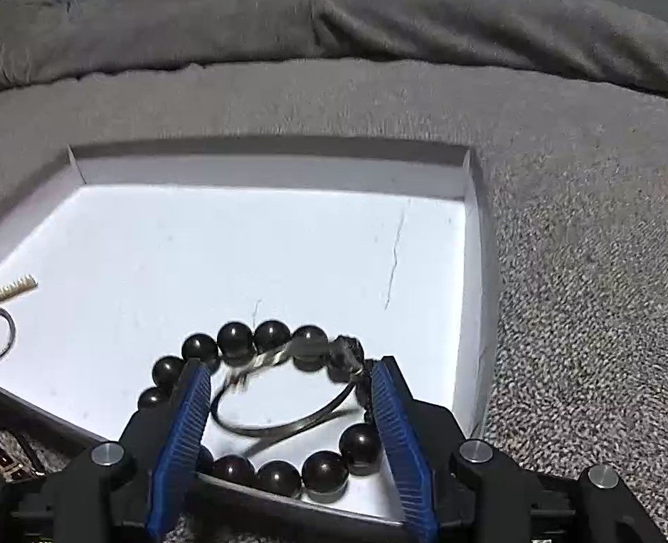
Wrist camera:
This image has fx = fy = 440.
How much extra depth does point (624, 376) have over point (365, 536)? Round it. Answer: Measured from the camera, point (624, 376) sits behind point (365, 536) by 4 cm.
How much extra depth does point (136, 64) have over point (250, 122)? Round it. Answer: Measured from the camera, point (136, 64) sits behind point (250, 122) by 25 cm.
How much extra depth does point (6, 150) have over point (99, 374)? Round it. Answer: Measured from the camera, point (6, 150) sits behind point (99, 374) by 26 cm.
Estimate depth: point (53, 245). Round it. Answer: Looking through the camera, point (53, 245) is about 25 cm away.
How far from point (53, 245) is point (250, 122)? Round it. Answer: The distance from point (250, 122) to point (53, 245) is 21 cm.
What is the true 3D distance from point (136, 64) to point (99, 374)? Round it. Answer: Straight-line distance, point (136, 64) to point (99, 374): 65 cm.
